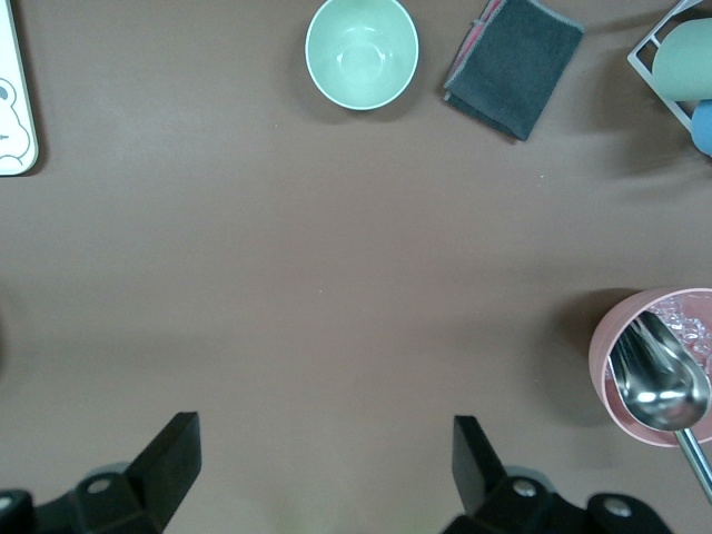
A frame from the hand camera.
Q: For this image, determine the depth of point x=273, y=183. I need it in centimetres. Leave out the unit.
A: 52.9
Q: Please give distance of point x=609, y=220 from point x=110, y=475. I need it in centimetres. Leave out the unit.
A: 58.5
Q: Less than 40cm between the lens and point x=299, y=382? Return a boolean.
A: False
